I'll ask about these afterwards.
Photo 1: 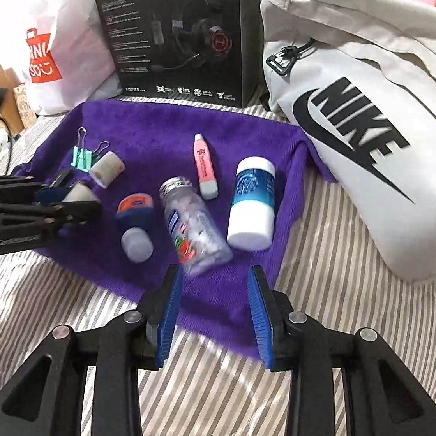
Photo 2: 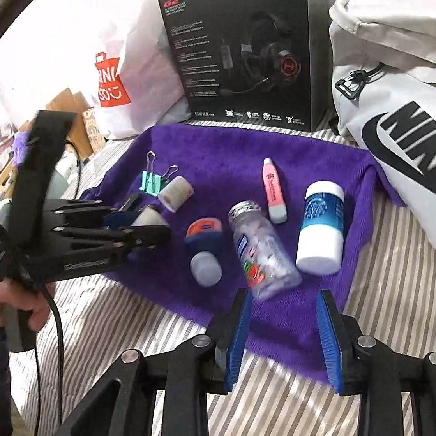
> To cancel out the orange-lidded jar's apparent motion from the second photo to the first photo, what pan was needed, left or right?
left
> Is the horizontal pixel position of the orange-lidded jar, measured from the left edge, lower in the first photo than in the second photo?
yes
